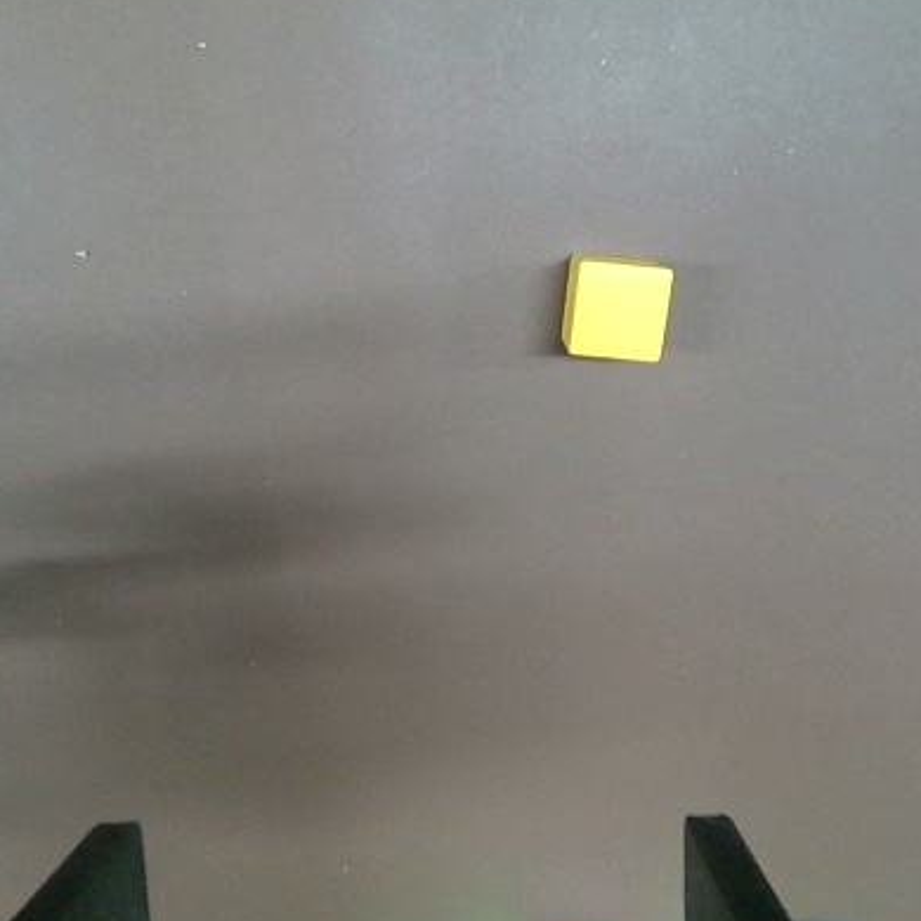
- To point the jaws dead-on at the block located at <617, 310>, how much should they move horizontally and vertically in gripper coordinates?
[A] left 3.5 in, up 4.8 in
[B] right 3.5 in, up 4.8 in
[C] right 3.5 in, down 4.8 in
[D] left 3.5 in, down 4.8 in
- [B]
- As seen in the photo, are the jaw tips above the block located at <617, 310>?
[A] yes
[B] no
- [B]
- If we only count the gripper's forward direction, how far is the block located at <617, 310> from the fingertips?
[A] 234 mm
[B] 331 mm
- [B]
